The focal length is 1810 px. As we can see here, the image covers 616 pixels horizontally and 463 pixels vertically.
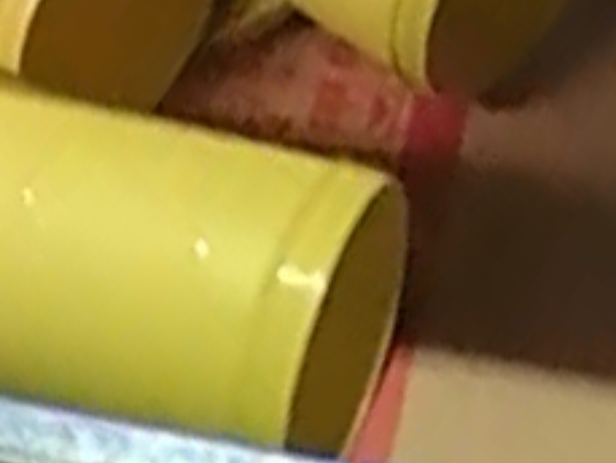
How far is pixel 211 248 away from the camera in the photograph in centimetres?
75.5

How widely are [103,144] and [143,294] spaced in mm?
76

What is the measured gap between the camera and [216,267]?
75.2cm

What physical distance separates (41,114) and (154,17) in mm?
179

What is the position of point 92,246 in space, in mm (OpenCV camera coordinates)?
(-92, 6, 770)

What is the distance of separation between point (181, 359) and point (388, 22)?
0.26 m

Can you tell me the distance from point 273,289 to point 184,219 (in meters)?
0.05

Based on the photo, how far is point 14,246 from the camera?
0.77 metres

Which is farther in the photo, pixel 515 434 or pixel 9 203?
pixel 515 434

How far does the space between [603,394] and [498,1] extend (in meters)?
0.24

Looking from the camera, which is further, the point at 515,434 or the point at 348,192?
the point at 515,434

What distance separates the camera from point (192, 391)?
2.424ft

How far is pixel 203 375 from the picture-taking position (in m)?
0.74

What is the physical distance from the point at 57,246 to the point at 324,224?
0.383 feet

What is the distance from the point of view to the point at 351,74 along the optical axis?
98.1 centimetres

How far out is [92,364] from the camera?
2.445ft

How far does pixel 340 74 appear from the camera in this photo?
988 millimetres

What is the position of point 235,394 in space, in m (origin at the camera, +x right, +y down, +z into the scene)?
(-0.029, 0.066, 0.736)

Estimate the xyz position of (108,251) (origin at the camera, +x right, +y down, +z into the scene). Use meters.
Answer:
(-0.085, 0.009, 0.769)

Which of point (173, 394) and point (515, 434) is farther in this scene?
point (515, 434)

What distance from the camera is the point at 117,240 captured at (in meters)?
0.77
